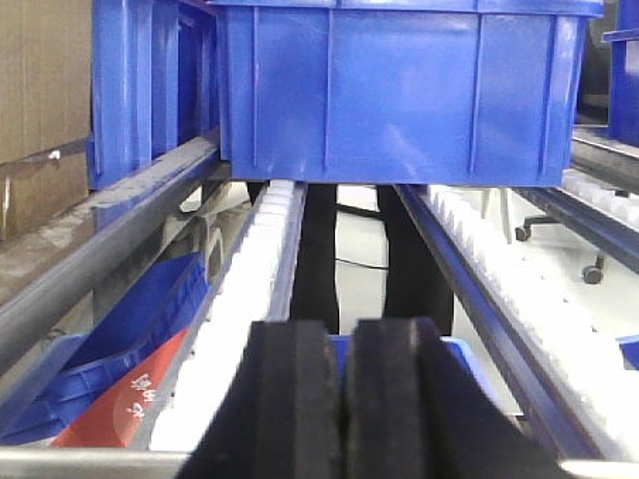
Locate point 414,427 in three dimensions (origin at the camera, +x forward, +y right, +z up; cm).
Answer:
(8.9, 1.2, -2.3)

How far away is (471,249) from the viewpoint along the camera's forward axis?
0.503 m

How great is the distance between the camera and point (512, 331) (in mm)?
369

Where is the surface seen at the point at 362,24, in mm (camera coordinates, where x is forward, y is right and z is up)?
(602, 38, 189)

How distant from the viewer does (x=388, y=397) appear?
95mm

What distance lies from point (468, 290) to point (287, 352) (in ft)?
1.237

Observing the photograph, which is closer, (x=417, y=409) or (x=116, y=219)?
(x=417, y=409)

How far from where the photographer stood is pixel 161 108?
66.2 centimetres

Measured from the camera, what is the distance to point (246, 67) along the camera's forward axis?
0.627 meters

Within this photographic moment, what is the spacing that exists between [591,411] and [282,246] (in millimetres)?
228

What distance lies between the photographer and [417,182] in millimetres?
650

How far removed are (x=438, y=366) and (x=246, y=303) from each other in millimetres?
259

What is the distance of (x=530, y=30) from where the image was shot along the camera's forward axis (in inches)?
23.80

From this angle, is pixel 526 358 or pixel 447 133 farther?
pixel 447 133

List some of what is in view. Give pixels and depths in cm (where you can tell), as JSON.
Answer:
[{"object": "red packet", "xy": [127, 406]}, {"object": "blue plastic bin", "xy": [403, 88], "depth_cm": 62.5}]

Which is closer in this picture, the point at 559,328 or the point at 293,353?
the point at 293,353

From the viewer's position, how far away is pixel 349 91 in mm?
626

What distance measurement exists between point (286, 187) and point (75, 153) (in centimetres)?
20.4
